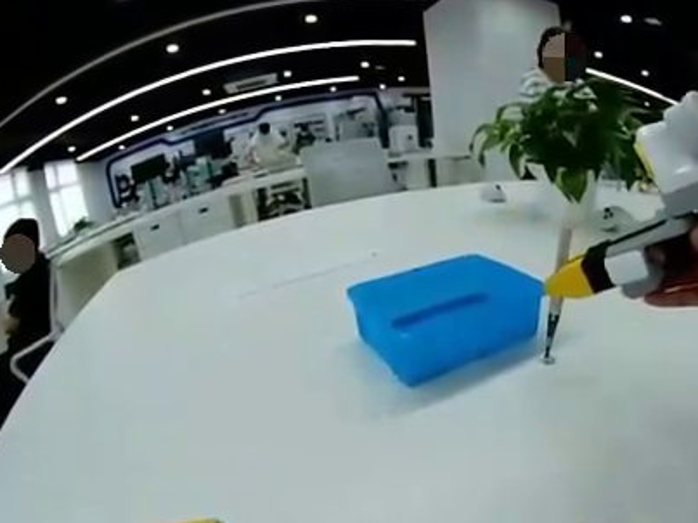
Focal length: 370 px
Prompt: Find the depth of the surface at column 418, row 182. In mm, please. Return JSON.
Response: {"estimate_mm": 3669}

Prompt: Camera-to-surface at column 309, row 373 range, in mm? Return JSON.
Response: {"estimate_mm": 334}

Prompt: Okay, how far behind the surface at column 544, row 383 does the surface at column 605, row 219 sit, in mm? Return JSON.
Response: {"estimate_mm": 377}

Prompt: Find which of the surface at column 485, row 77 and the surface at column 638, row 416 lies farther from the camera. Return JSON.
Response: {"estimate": "surface at column 485, row 77"}

